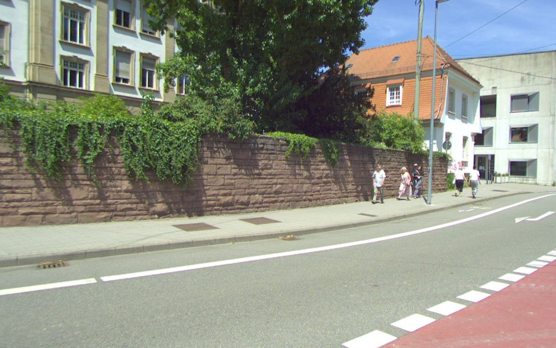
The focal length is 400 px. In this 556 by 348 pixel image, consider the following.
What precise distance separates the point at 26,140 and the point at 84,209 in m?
1.94

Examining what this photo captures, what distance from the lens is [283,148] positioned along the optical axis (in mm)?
13332

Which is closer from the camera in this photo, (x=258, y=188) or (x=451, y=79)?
(x=258, y=188)

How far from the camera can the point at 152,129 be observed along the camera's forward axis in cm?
1029

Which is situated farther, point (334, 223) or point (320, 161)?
point (320, 161)

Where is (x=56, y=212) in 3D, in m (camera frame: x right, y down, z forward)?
(-5.16, 0.87, 9.32)

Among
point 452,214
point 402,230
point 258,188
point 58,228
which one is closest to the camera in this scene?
point 58,228

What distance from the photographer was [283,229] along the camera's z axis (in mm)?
9924

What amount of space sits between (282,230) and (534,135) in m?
42.5

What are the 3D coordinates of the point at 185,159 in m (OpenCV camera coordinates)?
(-2.45, -0.38, 10.60)

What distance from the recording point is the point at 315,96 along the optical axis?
60.5ft

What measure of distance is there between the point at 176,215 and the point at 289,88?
709 centimetres

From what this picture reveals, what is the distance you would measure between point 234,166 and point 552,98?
41883mm

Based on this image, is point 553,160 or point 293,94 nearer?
point 293,94

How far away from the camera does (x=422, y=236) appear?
9549 millimetres

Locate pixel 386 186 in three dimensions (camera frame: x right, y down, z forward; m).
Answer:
(5.17, 0.59, 18.87)

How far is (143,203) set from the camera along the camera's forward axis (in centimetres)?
1037

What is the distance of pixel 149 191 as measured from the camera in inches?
411

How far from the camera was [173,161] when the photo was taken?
10.4 m

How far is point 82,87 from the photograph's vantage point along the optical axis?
29.5 meters

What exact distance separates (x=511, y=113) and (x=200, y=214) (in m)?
42.9

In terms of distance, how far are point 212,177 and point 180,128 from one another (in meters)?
1.71

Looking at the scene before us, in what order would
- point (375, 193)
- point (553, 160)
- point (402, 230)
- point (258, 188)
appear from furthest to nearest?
point (553, 160)
point (375, 193)
point (258, 188)
point (402, 230)
